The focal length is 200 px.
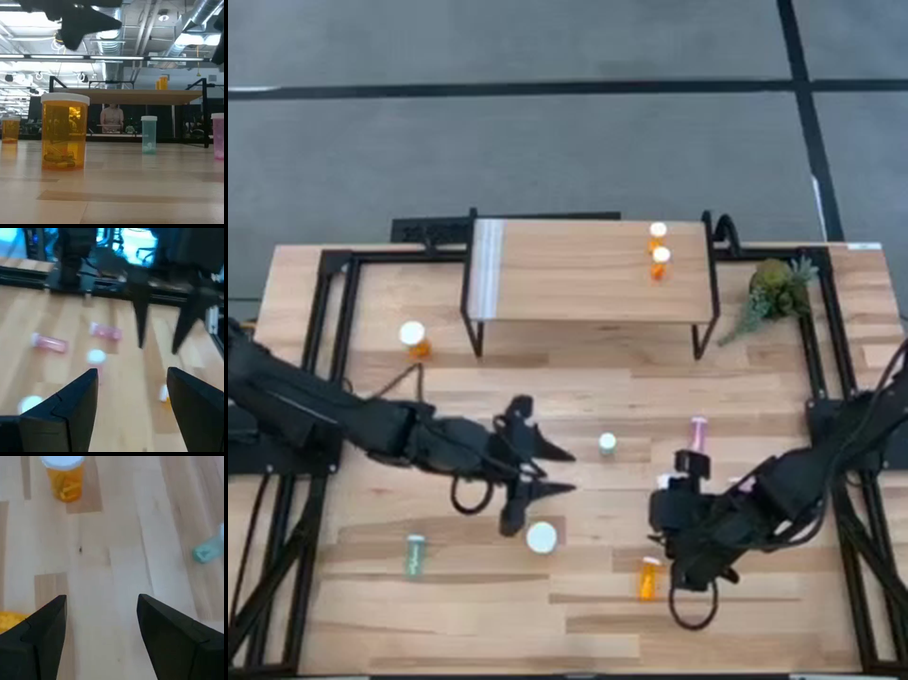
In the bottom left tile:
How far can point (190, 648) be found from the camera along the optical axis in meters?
0.07

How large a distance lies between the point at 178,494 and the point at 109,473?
9.5 centimetres

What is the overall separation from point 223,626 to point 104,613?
0.430 feet

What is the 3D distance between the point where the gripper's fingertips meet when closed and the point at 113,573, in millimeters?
127

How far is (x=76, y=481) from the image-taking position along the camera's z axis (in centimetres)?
22.5

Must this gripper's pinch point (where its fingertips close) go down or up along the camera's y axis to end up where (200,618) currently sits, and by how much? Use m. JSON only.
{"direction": "down", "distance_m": 0.037}

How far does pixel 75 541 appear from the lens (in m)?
0.24

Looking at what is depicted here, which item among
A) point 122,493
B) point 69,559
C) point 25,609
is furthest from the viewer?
point 122,493

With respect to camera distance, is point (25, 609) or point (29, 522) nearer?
point (25, 609)

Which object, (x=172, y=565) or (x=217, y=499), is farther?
(x=217, y=499)

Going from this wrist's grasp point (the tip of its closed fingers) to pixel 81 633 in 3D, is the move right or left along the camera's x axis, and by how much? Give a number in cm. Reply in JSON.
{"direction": "left", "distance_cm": 2.8}

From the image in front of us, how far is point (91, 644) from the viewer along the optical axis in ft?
0.69

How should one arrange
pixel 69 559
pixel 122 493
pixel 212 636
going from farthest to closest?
pixel 122 493, pixel 69 559, pixel 212 636

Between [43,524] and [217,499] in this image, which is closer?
[43,524]

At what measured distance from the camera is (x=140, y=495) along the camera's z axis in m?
0.27

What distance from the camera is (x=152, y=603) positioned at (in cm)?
9.5

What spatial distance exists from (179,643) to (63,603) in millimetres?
49

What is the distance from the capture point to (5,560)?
0.22 metres

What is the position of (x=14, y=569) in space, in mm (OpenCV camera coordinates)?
(-113, 2, 219)

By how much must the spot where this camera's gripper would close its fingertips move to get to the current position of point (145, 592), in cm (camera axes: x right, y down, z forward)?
(4.2, 0.9, 12.6)

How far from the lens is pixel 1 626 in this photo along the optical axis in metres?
0.18

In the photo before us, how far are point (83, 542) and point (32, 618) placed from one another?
6.93 inches

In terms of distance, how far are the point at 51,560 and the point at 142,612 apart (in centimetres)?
15.7

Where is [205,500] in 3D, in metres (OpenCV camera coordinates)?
(0.121, -0.088, 0.280)

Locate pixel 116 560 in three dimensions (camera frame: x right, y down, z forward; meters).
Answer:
(0.005, -0.009, 0.240)

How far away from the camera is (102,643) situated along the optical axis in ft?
0.70

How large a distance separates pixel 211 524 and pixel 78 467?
17.9cm
